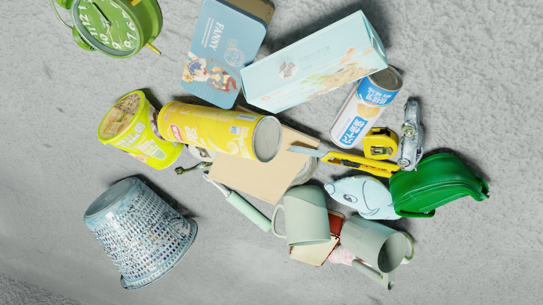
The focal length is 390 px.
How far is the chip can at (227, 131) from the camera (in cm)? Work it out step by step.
Edges: (158, 115), (281, 141)
Actual size across the line of sight ≈ 20.1 cm
Size in pixels = √((281 - 158)² + (141 - 115)²) = 126 px
Distance = focal length · actual size / size in pixels = 390 · 20.1 / 126 = 62.2 cm
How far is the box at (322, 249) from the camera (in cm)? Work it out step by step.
Edges: (295, 260), (342, 213)
Actual size across the line of sight ≈ 14.9 cm
Size in pixels = √((342 - 295)² + (260 - 213)²) = 66 px
Distance = focal length · actual size / size in pixels = 390 · 14.9 / 66 = 88.0 cm
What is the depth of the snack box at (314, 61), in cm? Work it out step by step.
Edges: (246, 102), (379, 36)
Actual size across the line of sight ≈ 18.7 cm
Size in pixels = √((379 - 246)² + (102 - 36)²) = 148 px
Distance = focal length · actual size / size in pixels = 390 · 18.7 / 148 = 49.3 cm
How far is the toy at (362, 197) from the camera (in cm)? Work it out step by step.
Edges: (337, 180), (400, 218)
Actual size across the line of sight ≈ 13.6 cm
Size in pixels = √((400 - 337)² + (218 - 180)²) = 74 px
Distance = focal length · actual size / size in pixels = 390 · 13.6 / 74 = 71.7 cm
